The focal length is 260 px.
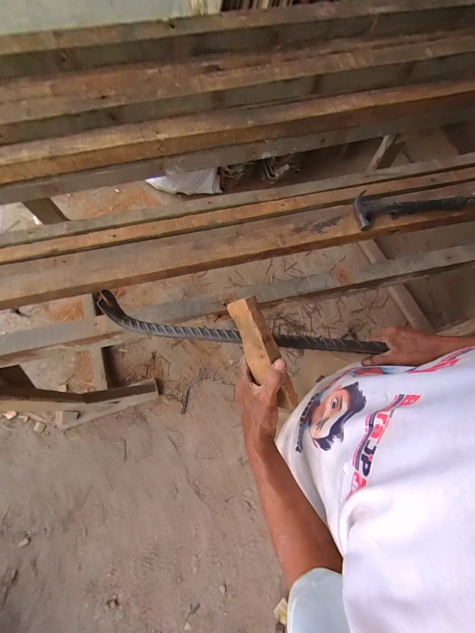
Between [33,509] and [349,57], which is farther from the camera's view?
[33,509]

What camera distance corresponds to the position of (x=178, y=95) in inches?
27.95

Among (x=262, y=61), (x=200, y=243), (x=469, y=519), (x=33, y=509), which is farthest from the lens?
(x=33, y=509)

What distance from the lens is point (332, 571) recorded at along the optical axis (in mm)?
281

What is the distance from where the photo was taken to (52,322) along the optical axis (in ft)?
4.547

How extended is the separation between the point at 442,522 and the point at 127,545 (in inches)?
54.75

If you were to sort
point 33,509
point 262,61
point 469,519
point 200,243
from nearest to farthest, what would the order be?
point 469,519, point 200,243, point 262,61, point 33,509

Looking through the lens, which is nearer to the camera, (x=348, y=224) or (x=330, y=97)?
(x=348, y=224)

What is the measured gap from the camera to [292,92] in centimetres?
76.4

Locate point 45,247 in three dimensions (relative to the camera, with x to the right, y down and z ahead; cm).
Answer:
(-48.0, -16.8, 65.7)

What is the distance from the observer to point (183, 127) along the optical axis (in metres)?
0.724

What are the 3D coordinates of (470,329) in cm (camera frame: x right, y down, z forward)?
(96.6, 6.3, 111.4)

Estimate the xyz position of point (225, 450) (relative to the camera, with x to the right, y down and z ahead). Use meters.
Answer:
(-0.057, 0.648, 1.206)

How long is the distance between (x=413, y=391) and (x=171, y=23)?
101.1cm

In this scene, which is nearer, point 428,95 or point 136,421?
point 428,95

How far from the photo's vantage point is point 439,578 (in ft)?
0.462

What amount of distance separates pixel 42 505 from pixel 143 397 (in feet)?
2.045

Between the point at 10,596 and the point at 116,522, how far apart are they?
454 mm

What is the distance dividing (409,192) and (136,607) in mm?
1800

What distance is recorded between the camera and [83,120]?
0.686m

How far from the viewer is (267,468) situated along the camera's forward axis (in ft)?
1.168

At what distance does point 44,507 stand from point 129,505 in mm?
372

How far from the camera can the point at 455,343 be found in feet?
1.411
